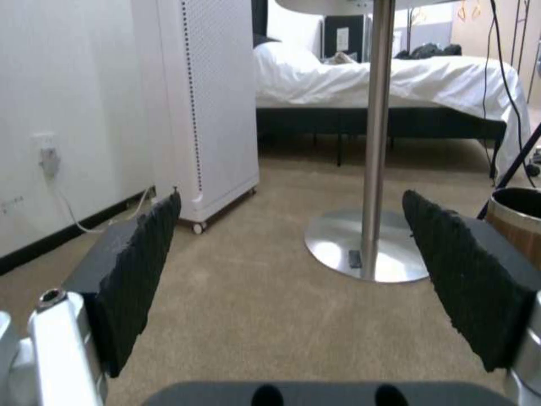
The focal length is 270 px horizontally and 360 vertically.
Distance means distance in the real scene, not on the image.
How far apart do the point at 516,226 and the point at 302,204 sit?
96.6 cm

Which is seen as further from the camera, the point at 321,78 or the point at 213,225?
the point at 321,78

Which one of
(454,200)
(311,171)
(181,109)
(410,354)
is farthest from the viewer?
(311,171)

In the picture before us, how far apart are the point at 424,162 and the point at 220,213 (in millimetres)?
1612

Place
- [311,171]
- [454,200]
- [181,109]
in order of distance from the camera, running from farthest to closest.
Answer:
[311,171] > [454,200] > [181,109]

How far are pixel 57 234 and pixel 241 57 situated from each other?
3.503 ft

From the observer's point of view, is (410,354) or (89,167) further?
(89,167)

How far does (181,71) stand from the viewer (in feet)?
3.574

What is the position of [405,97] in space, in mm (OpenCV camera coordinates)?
(932, -542, 1881)

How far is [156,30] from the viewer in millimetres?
1097

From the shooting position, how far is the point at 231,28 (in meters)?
1.301

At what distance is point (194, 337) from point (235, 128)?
0.851 meters

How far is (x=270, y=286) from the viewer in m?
0.938

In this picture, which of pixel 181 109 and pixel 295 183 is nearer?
pixel 181 109

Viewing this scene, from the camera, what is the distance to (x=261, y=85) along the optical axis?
223.9 centimetres

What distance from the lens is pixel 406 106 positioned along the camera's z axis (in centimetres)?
193.2

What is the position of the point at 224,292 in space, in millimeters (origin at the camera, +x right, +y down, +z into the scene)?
(-157, 227, 918)

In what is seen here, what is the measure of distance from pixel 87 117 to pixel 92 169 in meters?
0.191

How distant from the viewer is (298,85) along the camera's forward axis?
2.124 m

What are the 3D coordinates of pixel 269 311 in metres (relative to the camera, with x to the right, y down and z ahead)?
(-0.005, 0.252, 0.840)

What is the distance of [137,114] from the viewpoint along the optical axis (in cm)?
156.9

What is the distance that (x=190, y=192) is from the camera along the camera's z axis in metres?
1.217

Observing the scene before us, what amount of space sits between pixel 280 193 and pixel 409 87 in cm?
105.7
